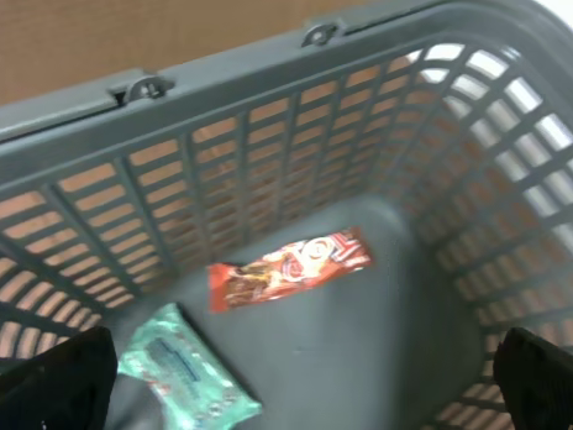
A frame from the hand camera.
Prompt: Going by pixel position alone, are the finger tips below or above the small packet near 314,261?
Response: Below

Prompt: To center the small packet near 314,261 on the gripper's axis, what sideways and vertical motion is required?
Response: 0.011 m to the right, then 0.160 m down

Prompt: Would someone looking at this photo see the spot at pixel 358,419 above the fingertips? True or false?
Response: False

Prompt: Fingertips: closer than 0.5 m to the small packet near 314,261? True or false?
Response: True

